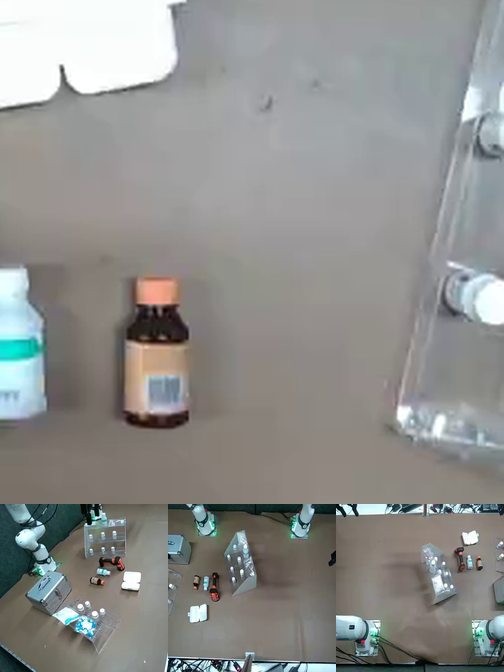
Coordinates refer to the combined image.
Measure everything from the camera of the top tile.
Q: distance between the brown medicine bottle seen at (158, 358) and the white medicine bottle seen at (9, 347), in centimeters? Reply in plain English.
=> Straight-line distance, the brown medicine bottle seen at (158, 358) to the white medicine bottle seen at (9, 347): 9.7 cm.
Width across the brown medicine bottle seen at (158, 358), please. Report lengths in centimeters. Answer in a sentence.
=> The span of the brown medicine bottle seen at (158, 358) from edge to edge is 4.4 cm.
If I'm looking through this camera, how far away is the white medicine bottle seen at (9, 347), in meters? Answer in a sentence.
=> The white medicine bottle seen at (9, 347) appears at a camera distance of 0.560 m.
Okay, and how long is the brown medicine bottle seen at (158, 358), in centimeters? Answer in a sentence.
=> From one end to the other, the brown medicine bottle seen at (158, 358) is roughly 9.8 cm.
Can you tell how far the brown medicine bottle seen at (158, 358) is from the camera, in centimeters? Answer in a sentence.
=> From where the picture was taken, the brown medicine bottle seen at (158, 358) is about 56.0 cm away.
